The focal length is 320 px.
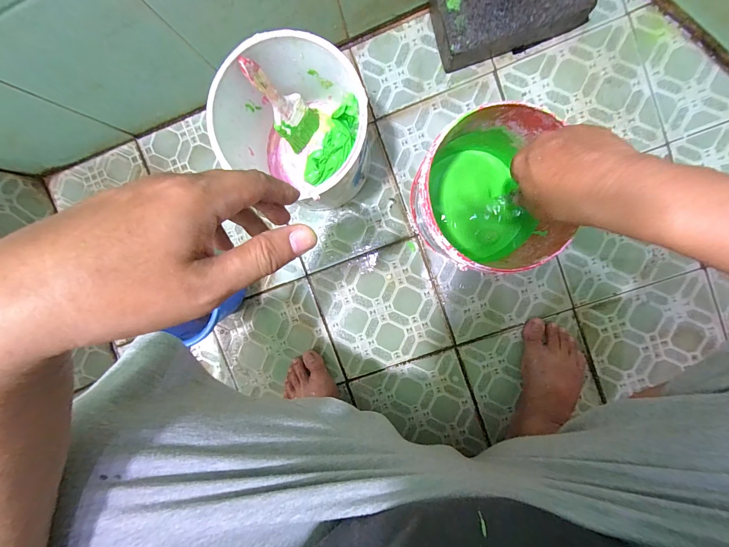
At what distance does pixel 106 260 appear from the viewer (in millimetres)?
127

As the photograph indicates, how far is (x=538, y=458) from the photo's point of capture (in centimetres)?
32.0

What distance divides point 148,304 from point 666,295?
2.310 ft

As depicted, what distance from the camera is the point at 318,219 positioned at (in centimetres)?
56.0

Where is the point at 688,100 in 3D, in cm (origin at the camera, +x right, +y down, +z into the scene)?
(50.4, -27.0, 49.8)

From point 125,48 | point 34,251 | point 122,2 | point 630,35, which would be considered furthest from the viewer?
point 630,35

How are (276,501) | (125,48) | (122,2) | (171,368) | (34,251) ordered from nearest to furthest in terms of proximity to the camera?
(34,251) < (276,501) < (171,368) < (122,2) < (125,48)

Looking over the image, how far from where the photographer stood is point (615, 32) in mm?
499

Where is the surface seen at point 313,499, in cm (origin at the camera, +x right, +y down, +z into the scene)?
(-4.1, 17.9, 25.4)

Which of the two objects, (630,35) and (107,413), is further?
(630,35)

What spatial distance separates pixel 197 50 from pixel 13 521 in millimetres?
510

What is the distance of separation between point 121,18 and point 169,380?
1.349ft

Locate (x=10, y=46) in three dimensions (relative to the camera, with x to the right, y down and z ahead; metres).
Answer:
(-0.388, -0.248, 0.350)

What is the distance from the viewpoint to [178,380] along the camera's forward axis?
0.302 meters

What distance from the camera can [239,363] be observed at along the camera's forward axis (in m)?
0.607

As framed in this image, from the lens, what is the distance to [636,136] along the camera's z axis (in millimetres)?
503

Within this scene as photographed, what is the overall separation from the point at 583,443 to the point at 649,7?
2.104 ft

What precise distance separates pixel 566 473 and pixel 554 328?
0.294 m

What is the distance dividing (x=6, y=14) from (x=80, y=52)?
7.6cm

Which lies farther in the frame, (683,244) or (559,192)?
(559,192)

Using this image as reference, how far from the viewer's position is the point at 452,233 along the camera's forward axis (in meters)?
0.520

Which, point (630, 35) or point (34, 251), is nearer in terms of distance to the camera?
point (34, 251)

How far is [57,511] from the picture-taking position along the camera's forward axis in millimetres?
202
